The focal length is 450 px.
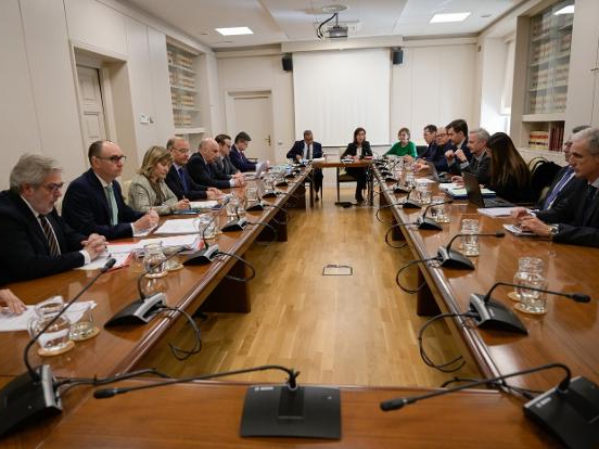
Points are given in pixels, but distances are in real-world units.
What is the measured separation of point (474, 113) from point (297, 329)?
6.91m

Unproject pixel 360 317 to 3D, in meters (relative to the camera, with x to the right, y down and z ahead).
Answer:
(0.40, 0.60, 2.90)

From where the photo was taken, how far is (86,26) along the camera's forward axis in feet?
15.1

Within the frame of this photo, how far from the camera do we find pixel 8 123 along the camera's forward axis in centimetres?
357

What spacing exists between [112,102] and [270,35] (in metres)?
3.31

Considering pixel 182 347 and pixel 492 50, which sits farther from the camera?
pixel 492 50

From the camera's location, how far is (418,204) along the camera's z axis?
3065mm

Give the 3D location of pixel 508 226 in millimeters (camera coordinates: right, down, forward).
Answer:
(1099, 8, 2367)

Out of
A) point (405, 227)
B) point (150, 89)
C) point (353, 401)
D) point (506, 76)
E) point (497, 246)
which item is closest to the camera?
point (353, 401)

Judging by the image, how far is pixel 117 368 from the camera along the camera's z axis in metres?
1.08

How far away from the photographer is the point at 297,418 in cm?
85

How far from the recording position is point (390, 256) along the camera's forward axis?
4178 mm

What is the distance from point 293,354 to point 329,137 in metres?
6.88

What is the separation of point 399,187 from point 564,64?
9.92 feet

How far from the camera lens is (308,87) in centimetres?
863

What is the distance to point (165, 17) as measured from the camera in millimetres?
6268

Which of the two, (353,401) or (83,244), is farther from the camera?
(83,244)

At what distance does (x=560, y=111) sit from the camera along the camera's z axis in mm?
5343

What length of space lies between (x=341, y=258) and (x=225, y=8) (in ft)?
12.3

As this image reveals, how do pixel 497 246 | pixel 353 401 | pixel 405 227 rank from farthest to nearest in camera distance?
pixel 405 227 → pixel 497 246 → pixel 353 401

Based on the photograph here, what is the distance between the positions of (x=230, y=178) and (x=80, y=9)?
225 centimetres

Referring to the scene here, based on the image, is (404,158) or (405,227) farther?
(404,158)

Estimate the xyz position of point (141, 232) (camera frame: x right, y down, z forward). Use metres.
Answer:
(-0.88, 0.05, 2.48)
